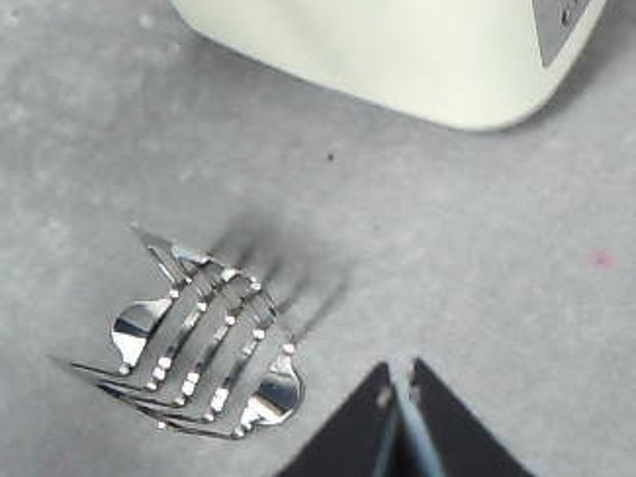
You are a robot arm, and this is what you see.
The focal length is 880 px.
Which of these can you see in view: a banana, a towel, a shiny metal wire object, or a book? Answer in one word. Wire
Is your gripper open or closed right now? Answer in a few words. It looks closed.
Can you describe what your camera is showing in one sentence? A shiny silver wire object with curved bars sits on a mottled grey surface, with the rounded edge of a cream-coloured object at the top and dark gripper fingers at the bottom.
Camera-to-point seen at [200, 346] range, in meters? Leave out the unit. 0.462
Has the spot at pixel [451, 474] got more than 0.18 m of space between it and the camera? Nope.
